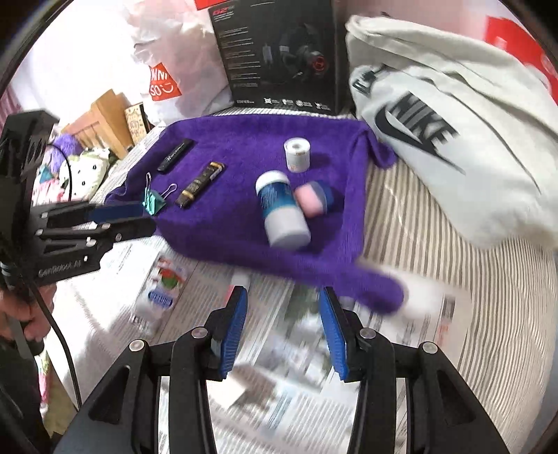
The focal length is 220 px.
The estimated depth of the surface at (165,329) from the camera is 18 cm.
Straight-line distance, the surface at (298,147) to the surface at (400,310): 20 cm.
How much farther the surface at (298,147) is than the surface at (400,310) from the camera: 8 cm.
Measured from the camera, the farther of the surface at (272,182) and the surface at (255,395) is the surface at (272,182).
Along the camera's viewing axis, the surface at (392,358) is 6 cm out.
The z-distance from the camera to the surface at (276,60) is 26 cm.
